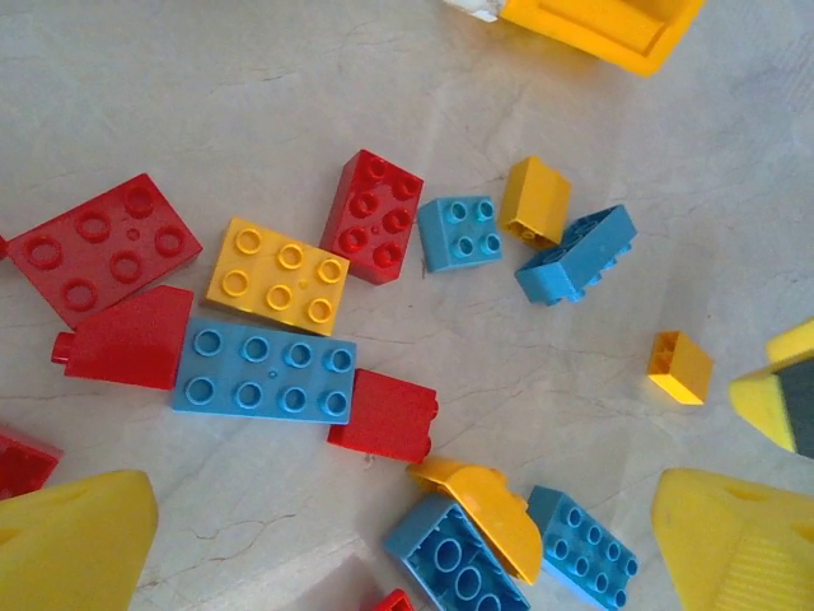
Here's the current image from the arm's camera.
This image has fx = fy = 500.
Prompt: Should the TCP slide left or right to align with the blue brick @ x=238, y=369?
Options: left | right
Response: left

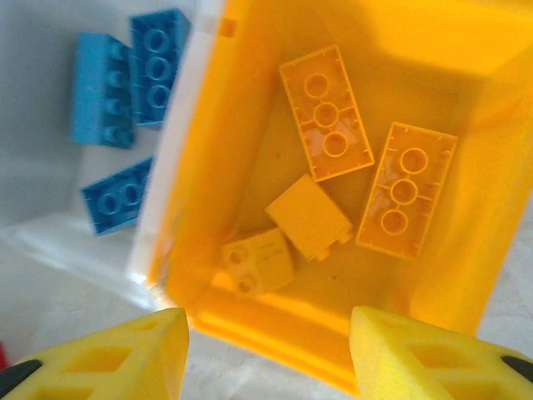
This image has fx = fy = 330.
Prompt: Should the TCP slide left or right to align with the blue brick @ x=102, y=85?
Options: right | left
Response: left

